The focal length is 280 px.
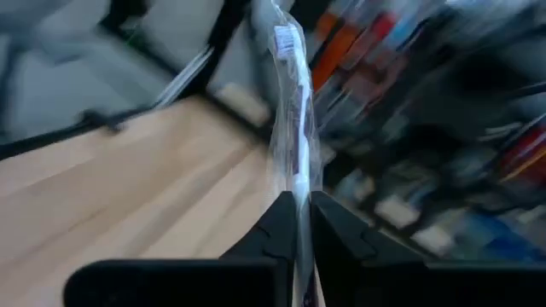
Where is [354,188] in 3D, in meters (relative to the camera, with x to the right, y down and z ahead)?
(0.174, 0.072, 0.597)

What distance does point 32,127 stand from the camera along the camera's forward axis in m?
0.35

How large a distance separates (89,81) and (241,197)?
0.34 m

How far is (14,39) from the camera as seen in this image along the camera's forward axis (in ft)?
1.53

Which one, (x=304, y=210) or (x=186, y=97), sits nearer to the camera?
(x=304, y=210)

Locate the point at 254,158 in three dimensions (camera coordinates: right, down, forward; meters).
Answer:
(-0.039, 0.006, 0.555)

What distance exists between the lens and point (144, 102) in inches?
19.93

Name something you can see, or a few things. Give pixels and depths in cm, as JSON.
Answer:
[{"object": "wrapped toothbrush", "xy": [300, 189], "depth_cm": 10.2}]

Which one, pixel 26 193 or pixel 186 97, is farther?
pixel 186 97

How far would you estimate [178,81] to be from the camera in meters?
0.55

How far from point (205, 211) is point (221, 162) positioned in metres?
0.12

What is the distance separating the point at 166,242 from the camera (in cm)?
32.3

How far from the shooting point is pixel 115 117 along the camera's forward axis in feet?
1.42

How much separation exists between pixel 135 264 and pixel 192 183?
396 millimetres

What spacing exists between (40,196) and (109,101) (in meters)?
0.22

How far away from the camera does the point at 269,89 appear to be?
576 mm

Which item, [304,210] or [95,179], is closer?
[304,210]

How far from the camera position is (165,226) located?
338 mm
